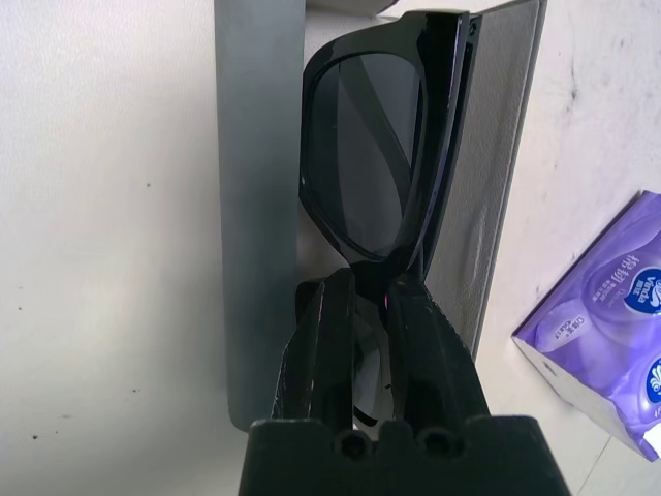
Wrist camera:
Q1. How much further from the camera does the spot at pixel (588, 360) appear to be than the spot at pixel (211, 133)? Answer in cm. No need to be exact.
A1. The spot at pixel (588, 360) sits 7 centimetres further back.

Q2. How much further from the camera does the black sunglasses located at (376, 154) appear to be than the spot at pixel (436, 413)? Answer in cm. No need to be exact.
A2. The black sunglasses located at (376, 154) sits 4 centimetres further back.

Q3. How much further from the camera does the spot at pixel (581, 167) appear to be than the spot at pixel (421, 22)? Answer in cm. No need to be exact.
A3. The spot at pixel (581, 167) sits 13 centimetres further back.

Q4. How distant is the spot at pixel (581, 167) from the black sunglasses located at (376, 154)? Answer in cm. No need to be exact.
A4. Just about 16 centimetres.

